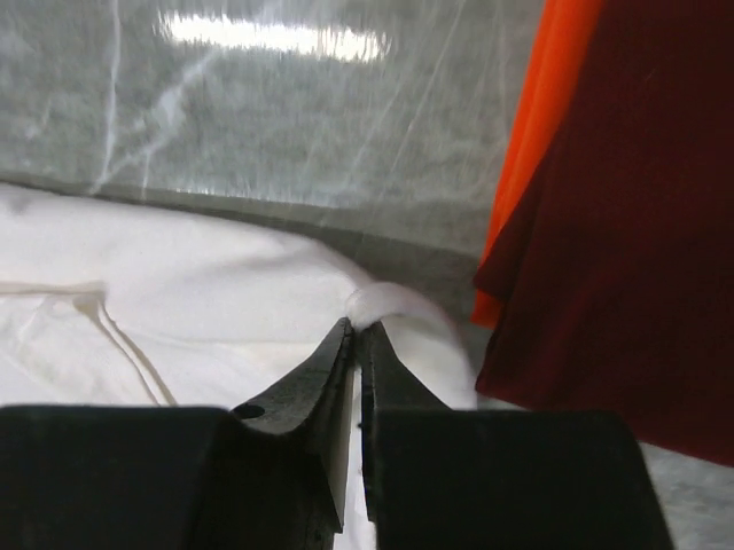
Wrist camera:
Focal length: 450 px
tool tip to the dark red cloth at (608, 266) ... 76 mm
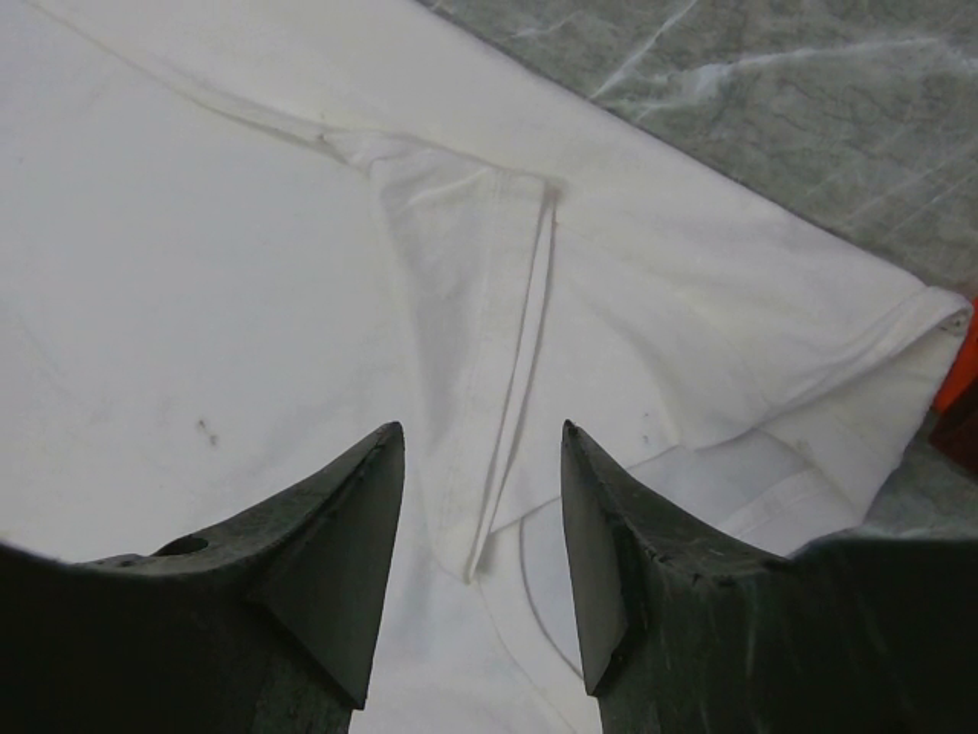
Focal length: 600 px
tool tip to the cloth at (300, 222) ... 188 mm
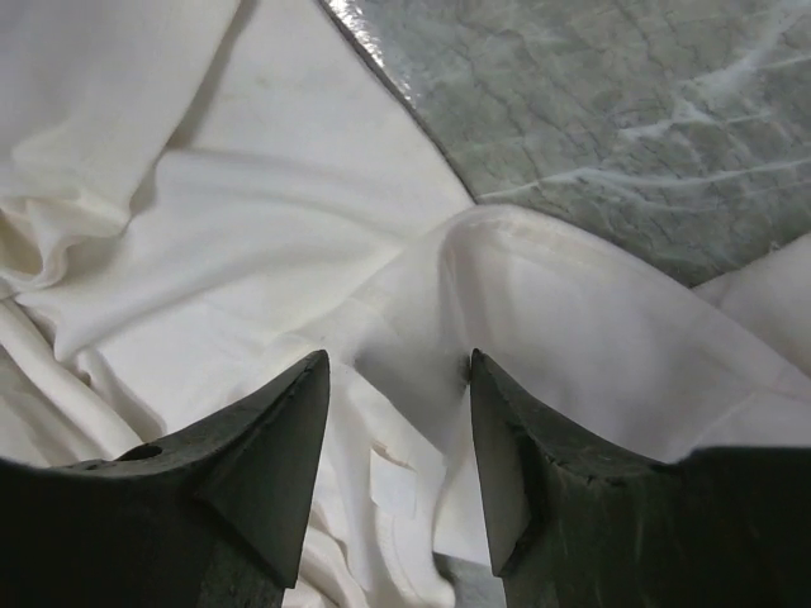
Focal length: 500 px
tool tip to the cloth at (302, 222) ... 66 mm
